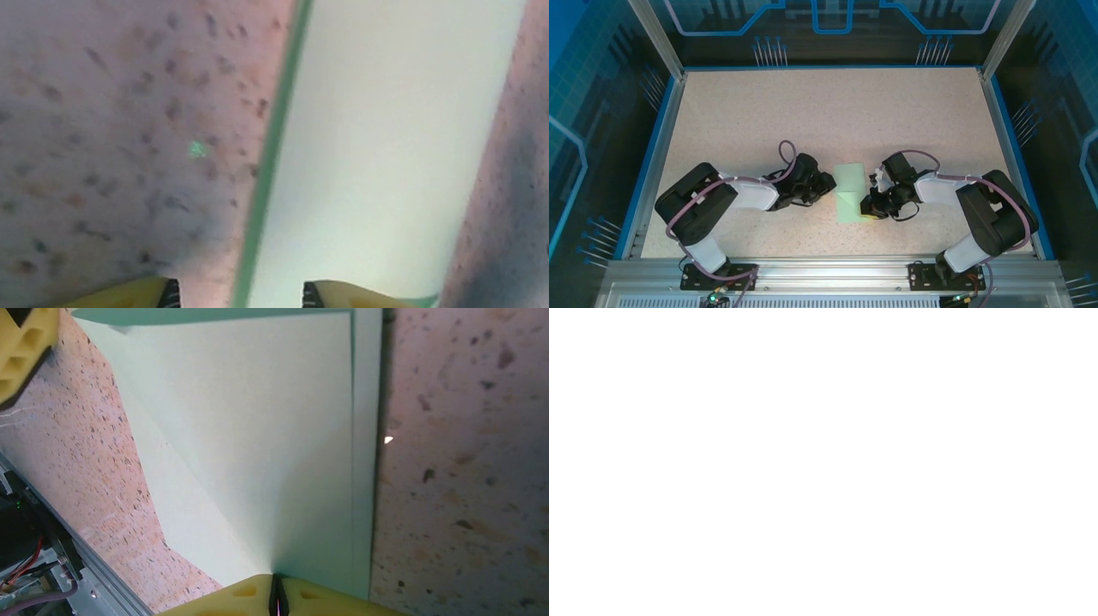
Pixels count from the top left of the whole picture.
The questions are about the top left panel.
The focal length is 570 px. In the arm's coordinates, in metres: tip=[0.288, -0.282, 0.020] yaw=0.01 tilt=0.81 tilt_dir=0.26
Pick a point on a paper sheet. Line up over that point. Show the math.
Paper sheet: at (394, 115)
Spot straight below the gripper: (198, 278)
Offset right in the image ≈ 0.061 m
Offset up in the image ≈ 0.016 m
Image right, in the arm's axes = (cos(yaw), sin(yaw)) = (cos(0.01), sin(0.01)) = (1.000, 0.010)
Image up, in the arm's axes = (-sin(yaw), cos(yaw)) = (-0.010, 1.000)
Move = offset right × image right + offset up × image up = 0.061 × (1.000, 0.010) + 0.016 × (-0.010, 1.000) = (0.061, 0.017) m
Target = tip + move = (0.288, -0.282) + (0.061, 0.017) = (0.349, -0.265) m
Distance to move = √(0.061² + 0.017²) = 0.063 m
Already lined up (within 0.02 m)? 0.063 ≥ 0.02, so no
